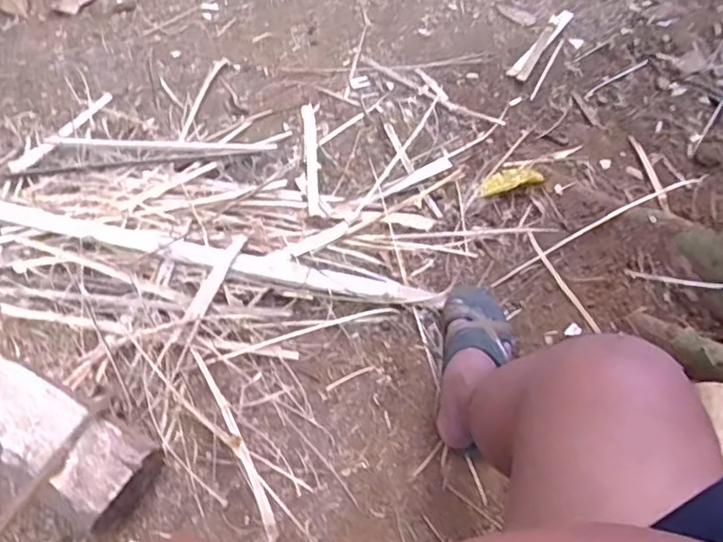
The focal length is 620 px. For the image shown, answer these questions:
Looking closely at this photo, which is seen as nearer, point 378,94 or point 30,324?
point 30,324

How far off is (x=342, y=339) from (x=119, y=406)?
351 millimetres

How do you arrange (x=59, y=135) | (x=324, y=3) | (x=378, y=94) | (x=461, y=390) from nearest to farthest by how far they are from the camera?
1. (x=461, y=390)
2. (x=59, y=135)
3. (x=378, y=94)
4. (x=324, y=3)

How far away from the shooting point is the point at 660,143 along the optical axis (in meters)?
1.356

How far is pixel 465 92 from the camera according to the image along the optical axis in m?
1.375

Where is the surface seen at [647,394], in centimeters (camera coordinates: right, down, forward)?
(20.1, 8.7, 45.1)

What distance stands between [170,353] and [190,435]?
126 millimetres

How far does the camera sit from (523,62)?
141.9 cm

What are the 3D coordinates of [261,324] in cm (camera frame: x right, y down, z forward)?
(-15.8, 8.4, 96.5)

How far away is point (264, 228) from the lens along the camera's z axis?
42.00 inches

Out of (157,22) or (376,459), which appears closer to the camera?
(376,459)

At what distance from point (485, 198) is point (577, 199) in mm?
171

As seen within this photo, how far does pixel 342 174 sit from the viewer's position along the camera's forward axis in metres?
1.181

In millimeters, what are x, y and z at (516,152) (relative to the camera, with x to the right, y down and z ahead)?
(313, -240, 1285)

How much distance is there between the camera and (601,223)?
45.08 inches

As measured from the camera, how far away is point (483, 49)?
4.722ft

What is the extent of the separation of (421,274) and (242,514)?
1.587 feet

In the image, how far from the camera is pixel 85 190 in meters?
1.059

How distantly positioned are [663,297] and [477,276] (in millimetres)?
314

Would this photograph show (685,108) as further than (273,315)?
Yes

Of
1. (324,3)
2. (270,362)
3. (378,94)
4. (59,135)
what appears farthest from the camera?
(324,3)

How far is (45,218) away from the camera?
1004 millimetres

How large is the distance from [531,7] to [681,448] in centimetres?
131.9
